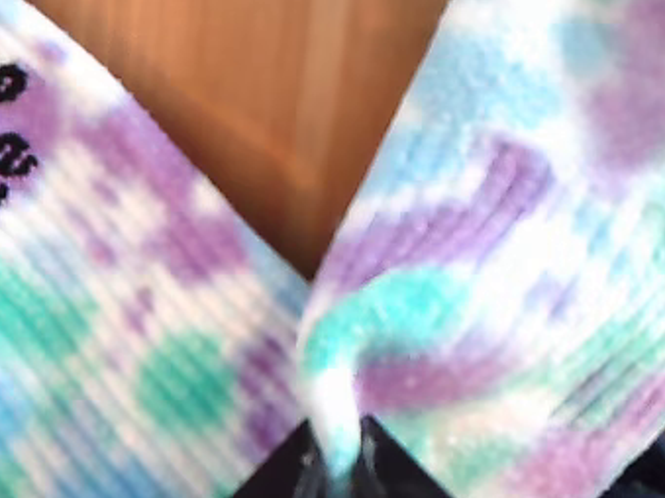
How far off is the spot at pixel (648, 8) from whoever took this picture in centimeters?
15.9 cm
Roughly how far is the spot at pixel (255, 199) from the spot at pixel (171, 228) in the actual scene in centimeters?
1.8 cm
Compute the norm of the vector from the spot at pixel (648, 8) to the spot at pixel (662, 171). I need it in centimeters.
2.9 cm
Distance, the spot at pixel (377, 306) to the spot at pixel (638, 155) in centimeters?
5.5 cm
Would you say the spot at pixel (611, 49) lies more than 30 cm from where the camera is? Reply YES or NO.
NO
